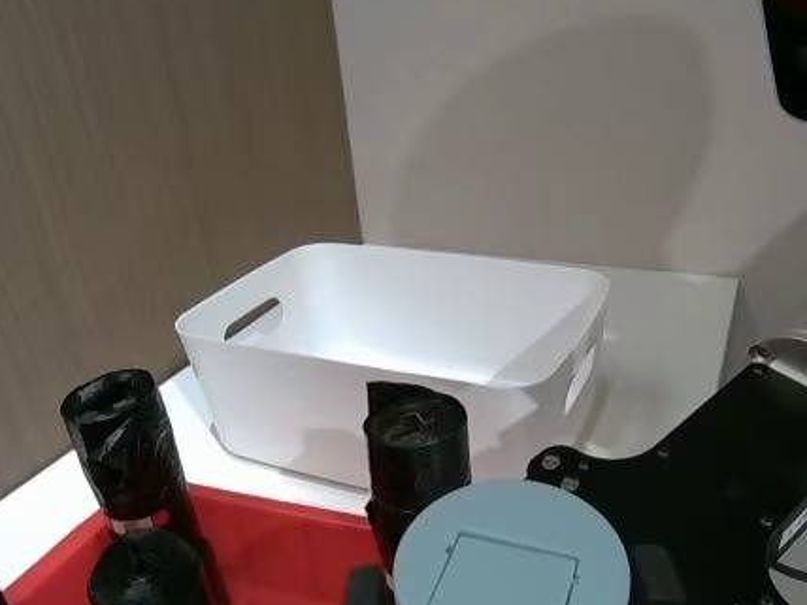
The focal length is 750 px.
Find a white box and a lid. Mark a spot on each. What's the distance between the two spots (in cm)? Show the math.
White box: at (317, 317), depth ≈ 70.7 cm
Lid: at (510, 572), depth ≈ 15.3 cm
Difference across the image ≈ 17.4 cm
Depth difference = 70.7 - 15.3 = 55.4 cm
Straight-line distance = √(difference across the image² + depth difference²) = √(17.4² + 55.4²) = 58.1 cm
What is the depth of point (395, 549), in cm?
34.8
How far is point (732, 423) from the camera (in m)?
0.227
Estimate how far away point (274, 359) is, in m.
0.508
